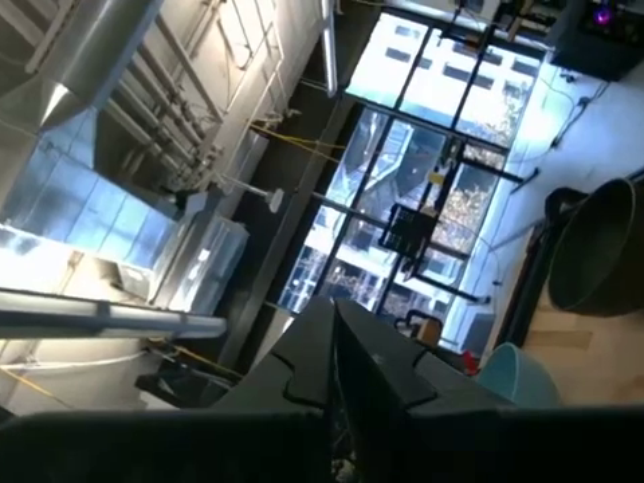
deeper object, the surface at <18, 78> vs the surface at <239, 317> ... surface at <239, 317>
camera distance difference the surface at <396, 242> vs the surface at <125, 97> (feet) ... 4.5
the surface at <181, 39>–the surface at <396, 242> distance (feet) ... 8.3
